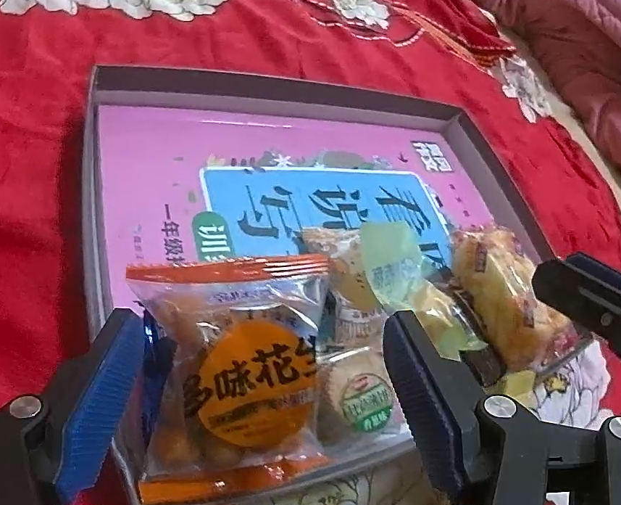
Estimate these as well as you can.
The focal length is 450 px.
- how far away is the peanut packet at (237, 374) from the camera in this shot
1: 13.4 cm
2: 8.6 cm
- 1
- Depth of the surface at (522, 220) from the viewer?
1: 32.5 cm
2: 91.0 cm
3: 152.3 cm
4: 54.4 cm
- 1
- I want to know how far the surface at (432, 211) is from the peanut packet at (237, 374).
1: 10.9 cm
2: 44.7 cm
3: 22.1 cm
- 3
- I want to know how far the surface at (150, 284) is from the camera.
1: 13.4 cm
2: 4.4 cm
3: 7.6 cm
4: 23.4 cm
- 1
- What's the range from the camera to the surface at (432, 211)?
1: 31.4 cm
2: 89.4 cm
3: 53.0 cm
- 1
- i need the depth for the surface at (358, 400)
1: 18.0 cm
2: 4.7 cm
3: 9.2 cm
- 1
